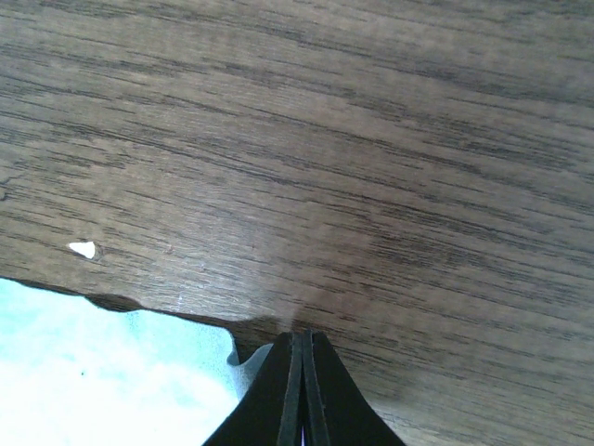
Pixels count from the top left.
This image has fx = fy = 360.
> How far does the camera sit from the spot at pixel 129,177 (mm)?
Approx. 96 millimeters.
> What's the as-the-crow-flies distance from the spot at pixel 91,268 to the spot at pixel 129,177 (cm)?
Approx. 2.9 centimeters.
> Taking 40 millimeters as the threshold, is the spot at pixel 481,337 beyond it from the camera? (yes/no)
Yes.
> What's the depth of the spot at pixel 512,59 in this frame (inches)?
Approx. 3.1 inches.
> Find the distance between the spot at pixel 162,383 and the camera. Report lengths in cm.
Approx. 10.5 centimeters.
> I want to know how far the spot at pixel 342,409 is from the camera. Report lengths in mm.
Approx. 58 millimeters.
